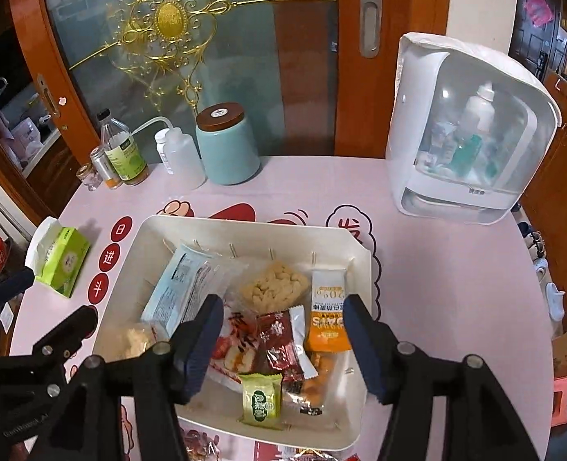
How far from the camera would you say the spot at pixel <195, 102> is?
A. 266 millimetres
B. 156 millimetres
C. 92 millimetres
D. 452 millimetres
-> D. 452 millimetres
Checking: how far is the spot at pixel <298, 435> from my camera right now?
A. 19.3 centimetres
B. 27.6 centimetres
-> A. 19.3 centimetres
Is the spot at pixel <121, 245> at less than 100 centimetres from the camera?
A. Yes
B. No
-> A. Yes
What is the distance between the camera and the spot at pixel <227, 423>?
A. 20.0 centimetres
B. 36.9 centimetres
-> A. 20.0 centimetres
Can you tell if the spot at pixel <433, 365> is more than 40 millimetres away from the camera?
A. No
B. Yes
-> B. Yes
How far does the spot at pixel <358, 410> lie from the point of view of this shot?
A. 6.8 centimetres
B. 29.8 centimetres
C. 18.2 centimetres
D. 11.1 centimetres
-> C. 18.2 centimetres
